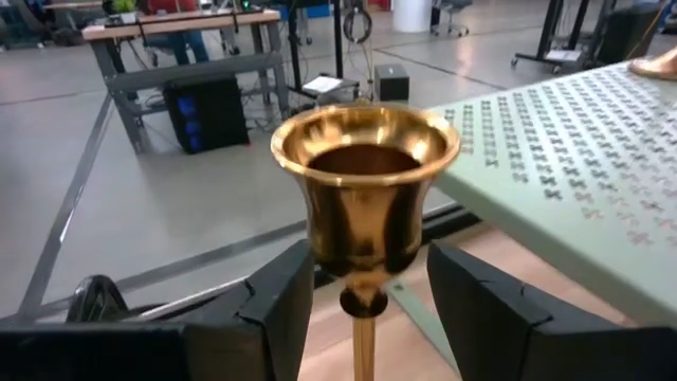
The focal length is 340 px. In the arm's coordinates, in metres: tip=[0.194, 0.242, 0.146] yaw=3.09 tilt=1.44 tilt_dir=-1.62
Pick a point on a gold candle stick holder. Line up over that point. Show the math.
Gold candle stick holder: at (363, 152)
Spot straight below the gripper: (372, 269)
Gap right in the picture ≈ -0.003 m
Gap up in the picture ≈ 0.013 m
Picture right, in the arm's axes = (cos(yaw), sin(yaw)) = (cos(3.09), sin(3.09)) = (-0.999, 0.052)
Picture up, in the arm's axes = (-sin(yaw), cos(yaw)) = (-0.052, -0.999)
Move = gap right * picture right + gap up * picture up = -0.003 * (-0.999, 0.052) + 0.013 * (-0.052, -0.999) = (0.002, -0.013) m
New position = tip + move = (0.194, 0.242) + (0.002, -0.013) = (0.196, 0.229) m
Length of the move = sqrt(0.002^2 + (-0.013)^2) = 0.013 m
Lined up to begin with (within 0.02 m)? 0.013 < 0.02, so yes
